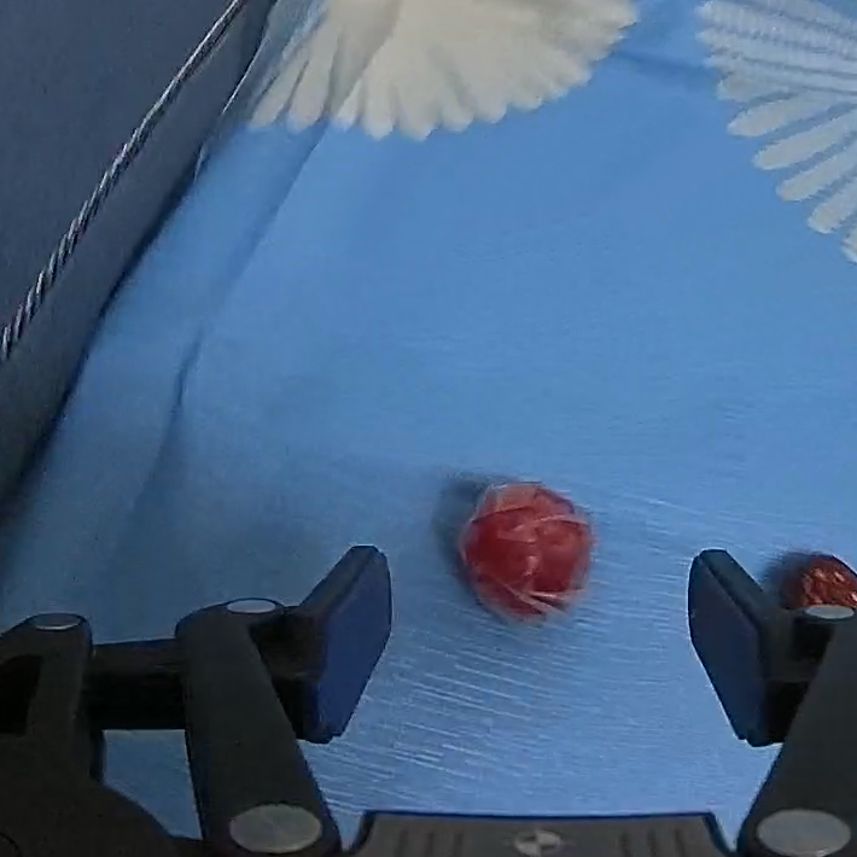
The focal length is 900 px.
will need to grip the round red fruit at (x=525, y=546), how wide is it
(A) 5.8 cm
(B) 3.2 cm
(C) 1.8 cm
B
Distance of the darker red oblong fruit at (x=826, y=581) from the lens?
(A) 8.7 cm
(B) 5.4 cm
(C) 14.0 cm
(D) 22.5 cm
D
I want to know how far the round red fruit at (x=525, y=546) is from the camera.
(A) 10.2 cm
(B) 5.1 cm
(C) 20.5 cm
C
